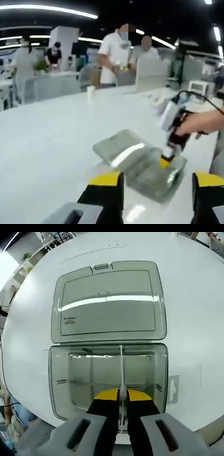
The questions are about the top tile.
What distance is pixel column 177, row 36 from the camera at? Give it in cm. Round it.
Pixel column 177, row 36 sits about 441 cm away.
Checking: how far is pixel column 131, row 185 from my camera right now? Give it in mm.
The depth is 334 mm.
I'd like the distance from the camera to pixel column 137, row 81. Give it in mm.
Around 1331 mm.
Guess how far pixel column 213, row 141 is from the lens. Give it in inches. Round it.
20 in from the camera.
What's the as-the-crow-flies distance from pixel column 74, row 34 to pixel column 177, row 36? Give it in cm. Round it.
The distance is about 414 cm.
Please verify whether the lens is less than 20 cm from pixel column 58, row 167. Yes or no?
No
